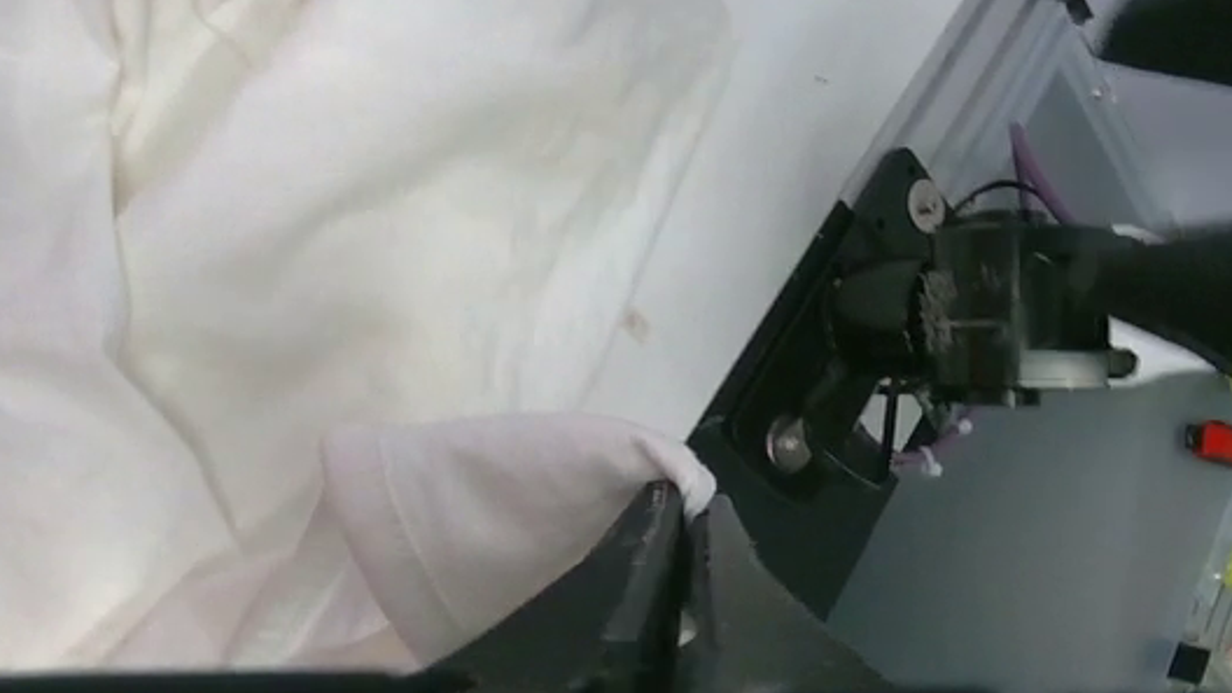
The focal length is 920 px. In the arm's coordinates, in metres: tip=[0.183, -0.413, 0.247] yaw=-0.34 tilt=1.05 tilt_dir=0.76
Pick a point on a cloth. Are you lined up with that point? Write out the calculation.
Cloth: at (339, 115)
Where the gripper would land, going straight down: (311, 449)
Gap right in the picture ≈ -0.007 m (measured parallel to the ground, though from here the point appears right of the landing spot)
Gap up in the picture ≈ 0.107 m
Picture right, in the arm's axes = (cos(yaw), sin(yaw)) = (cos(-0.34), sin(-0.34)) = (0.943, -0.333)
Picture up, in the arm's axes = (-sin(yaw), cos(yaw)) = (0.333, 0.943)
Move = gap right × picture right + gap up × picture up = -0.007 × (0.943, -0.333) + 0.107 × (0.333, 0.943) = (0.029, 0.103) m
New position = tip + move = (0.183, -0.413) + (0.029, 0.103) = (0.212, -0.310) m
Distance to move = √(0.029² + 0.103²) = 0.107 m
Lined up (within 0.02 m)? 0.107 ≥ 0.02, so no
